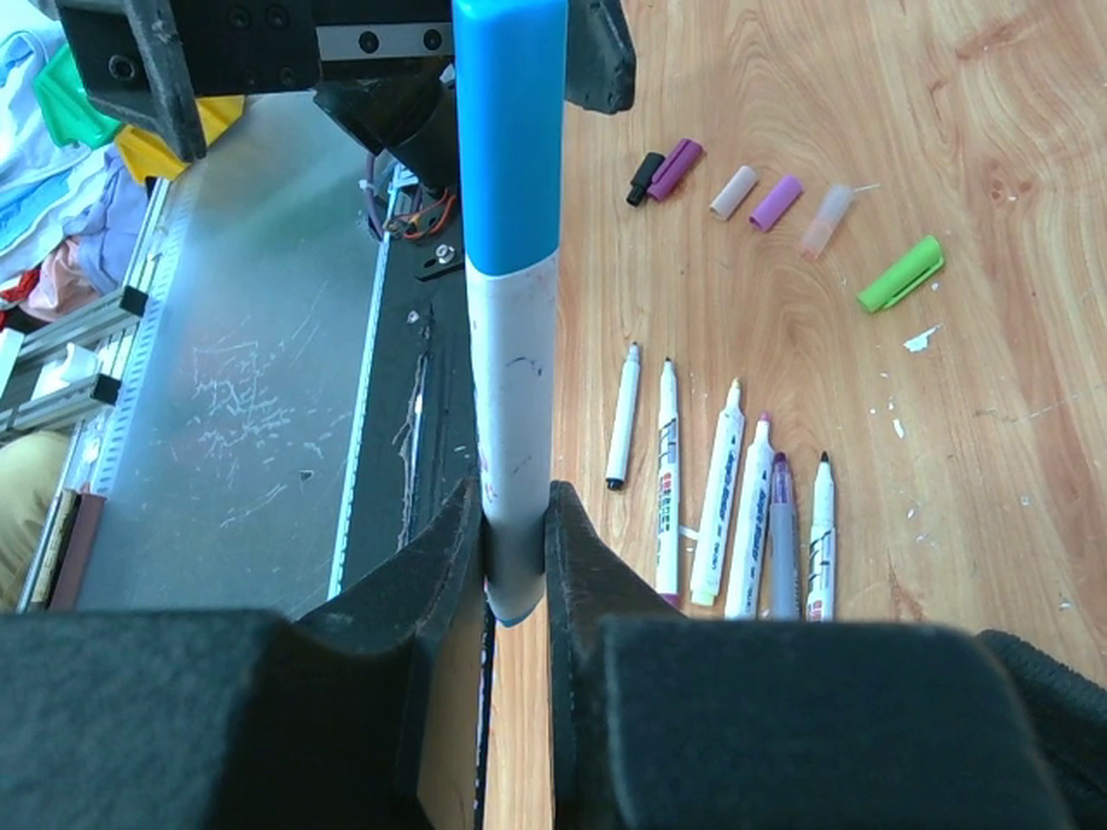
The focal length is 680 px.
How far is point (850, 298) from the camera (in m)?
0.33
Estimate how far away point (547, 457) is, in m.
0.11
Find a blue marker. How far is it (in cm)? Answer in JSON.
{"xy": [509, 42], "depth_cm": 6.6}
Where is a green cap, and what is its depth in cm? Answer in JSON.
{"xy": [924, 258], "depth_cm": 30.5}
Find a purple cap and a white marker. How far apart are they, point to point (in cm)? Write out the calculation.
Purple cap: at (779, 199), depth: about 35.9 cm
White marker: at (710, 561), depth: about 30.8 cm
Offset in the image plane: about 18.8 cm
Depth offset = 35.9 - 30.8 = 5.1 cm
Total distance = sqrt(offset in the image plane^2 + depth offset^2) = sqrt(18.8^2 + 5.1^2) = 19.5 cm
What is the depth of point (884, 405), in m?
0.30
